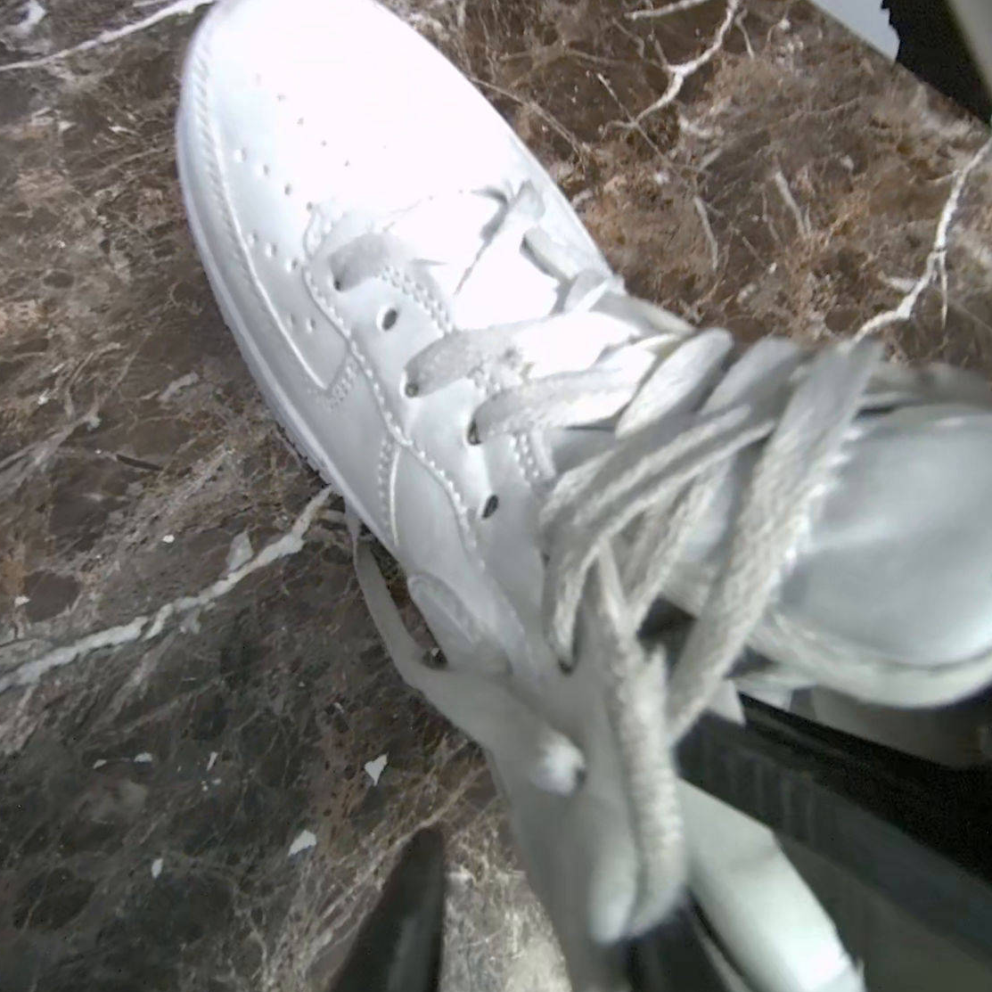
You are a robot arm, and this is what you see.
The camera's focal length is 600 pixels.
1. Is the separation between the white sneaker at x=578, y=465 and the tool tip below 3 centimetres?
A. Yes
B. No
B
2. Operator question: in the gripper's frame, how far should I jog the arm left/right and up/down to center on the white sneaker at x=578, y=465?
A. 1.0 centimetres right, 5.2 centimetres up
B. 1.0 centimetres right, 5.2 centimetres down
A
